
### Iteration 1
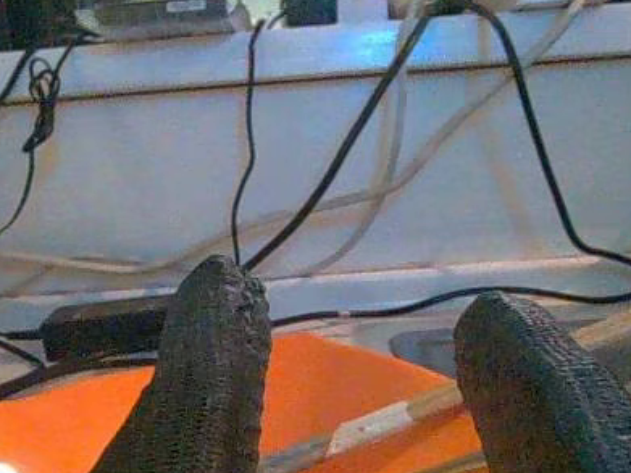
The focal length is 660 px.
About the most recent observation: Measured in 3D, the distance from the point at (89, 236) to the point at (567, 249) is 39.7 centimetres.
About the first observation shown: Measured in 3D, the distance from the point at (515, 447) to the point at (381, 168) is 45.0 centimetres.

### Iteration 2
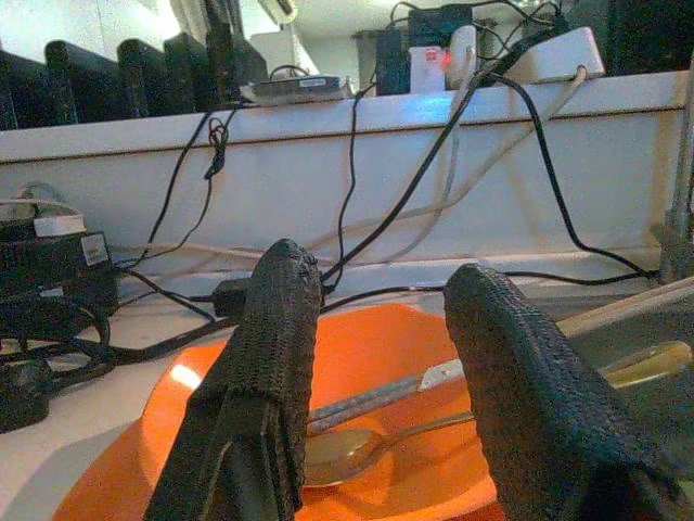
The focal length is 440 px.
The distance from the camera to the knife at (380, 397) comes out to 24.0 centimetres.
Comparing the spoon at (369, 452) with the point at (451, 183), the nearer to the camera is the spoon at (369, 452).
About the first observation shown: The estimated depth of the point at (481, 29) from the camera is 49.8 centimetres.
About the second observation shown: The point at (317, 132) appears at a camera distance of 50.5 centimetres.
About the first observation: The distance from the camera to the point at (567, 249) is 54.4 centimetres.
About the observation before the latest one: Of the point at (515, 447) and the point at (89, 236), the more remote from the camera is the point at (89, 236).
